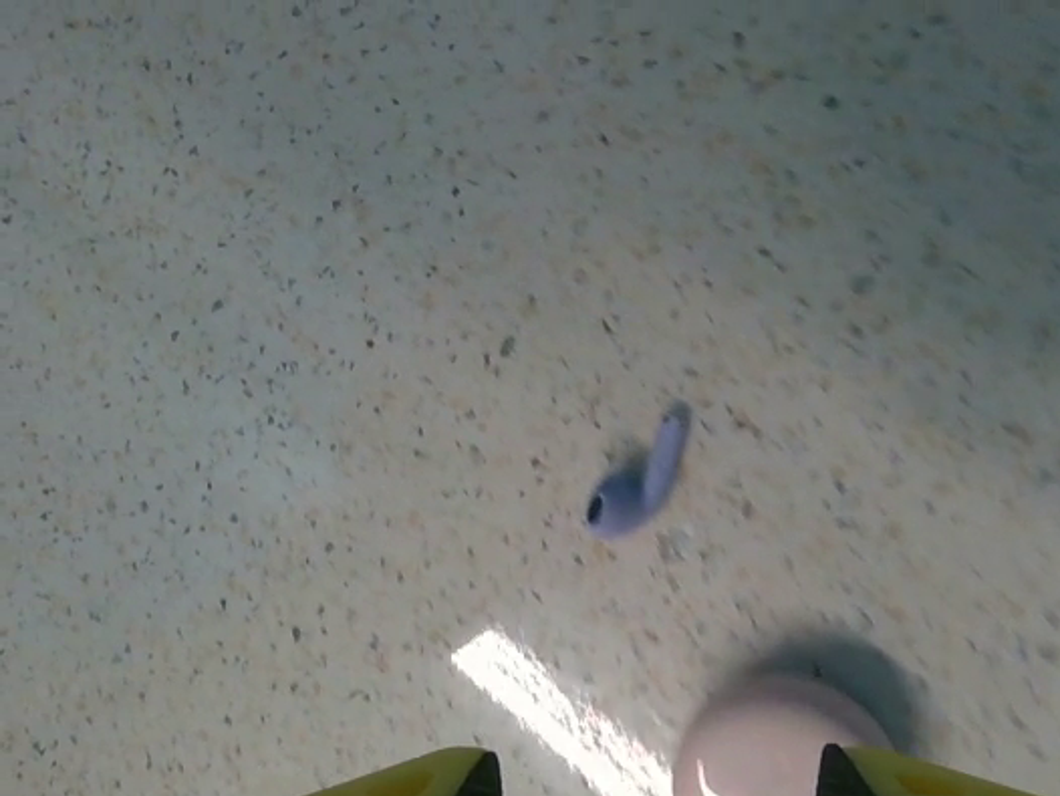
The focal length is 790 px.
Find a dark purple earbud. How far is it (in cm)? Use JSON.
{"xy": [641, 474], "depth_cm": 18.7}
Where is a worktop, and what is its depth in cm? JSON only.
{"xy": [244, 242], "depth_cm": 22.1}
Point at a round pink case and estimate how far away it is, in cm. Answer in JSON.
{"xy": [776, 774], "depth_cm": 16.1}
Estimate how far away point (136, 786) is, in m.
0.252
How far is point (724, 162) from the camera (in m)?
0.175
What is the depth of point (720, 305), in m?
0.178
